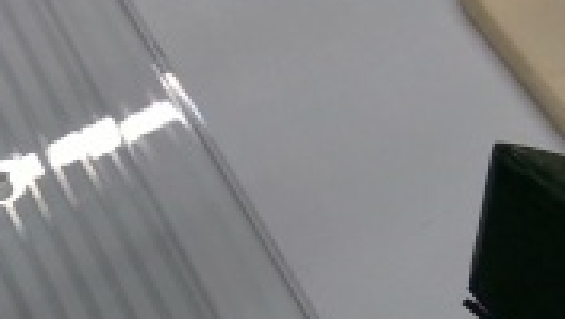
**Say the depth of point x=167, y=65. In centimetres, please. Round it. Answer in a sentence.**
The z-distance from the camera to point x=167, y=65 is 26 cm.

**How far would I have to move to get from point x=212, y=266 to point x=167, y=65 in a straight line? In centimetres, please. Round it. Answer in a sentence.**
The 3D distance between point x=212, y=266 and point x=167, y=65 comes to 8 cm.

**Point x=304, y=126 and point x=256, y=314: distance? In centimetres, please. Round it. Answer in a sentence.**
The estimated distance from point x=256, y=314 to point x=304, y=126 is 7 cm.

**Can you measure point x=416, y=256 to point x=116, y=71? In centimetres, please. Round it. Answer in a sentence.**
As the crow flies, point x=416, y=256 to point x=116, y=71 is 13 cm.

**Estimate depth: point x=416, y=256. In centimetres, please. Round it. Answer in a sentence.**
The distance between the camera and point x=416, y=256 comes out to 25 cm.

**What's the z-distance of point x=116, y=71 from the camera? In centimetres, please. Round it. Answer in a sentence.**
Along the camera's viewing axis, point x=116, y=71 is 25 cm out.

